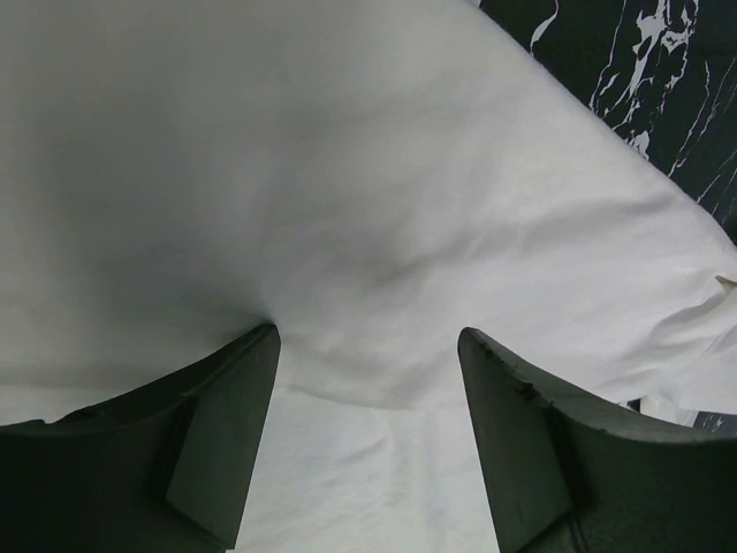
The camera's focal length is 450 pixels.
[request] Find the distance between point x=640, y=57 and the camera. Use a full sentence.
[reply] The distance from the camera to point x=640, y=57 comes out to 19.1 cm.
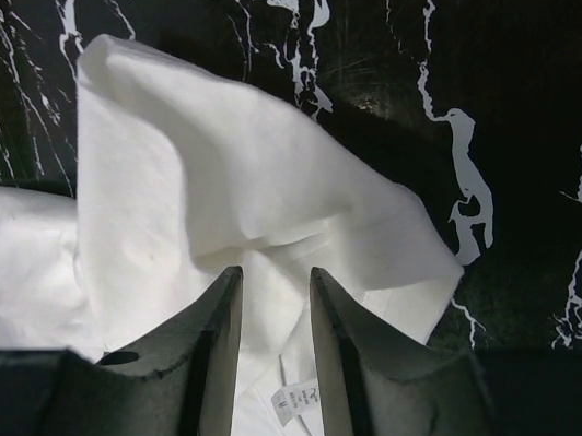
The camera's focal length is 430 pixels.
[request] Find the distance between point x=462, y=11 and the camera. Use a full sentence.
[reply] The distance from the camera to point x=462, y=11 comes out to 11.7 cm.
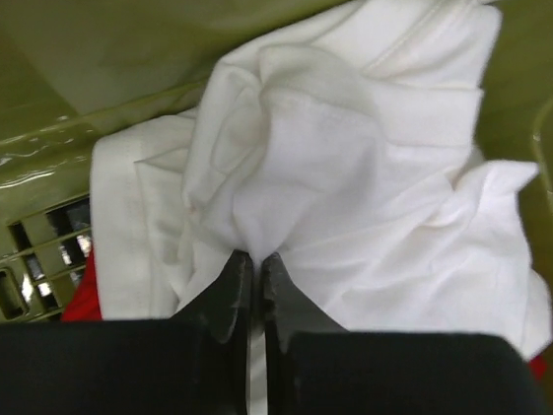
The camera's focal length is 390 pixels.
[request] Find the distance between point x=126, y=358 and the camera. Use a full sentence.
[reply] The distance from the camera to point x=126, y=358 comes out to 3.3 cm.
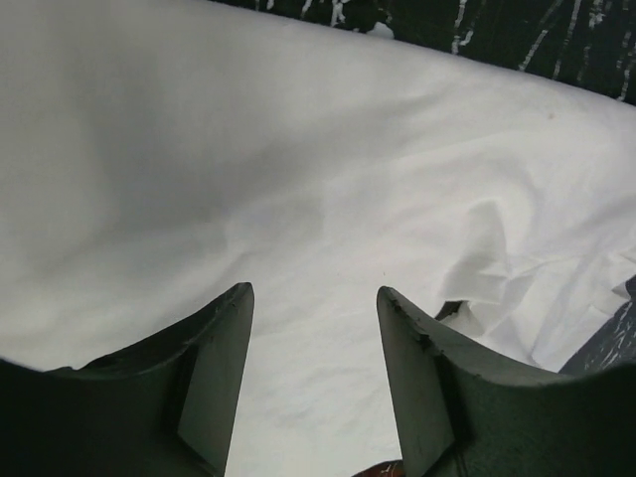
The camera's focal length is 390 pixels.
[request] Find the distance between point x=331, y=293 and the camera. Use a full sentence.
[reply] The distance from the camera to point x=331, y=293 comes out to 20.9 cm.
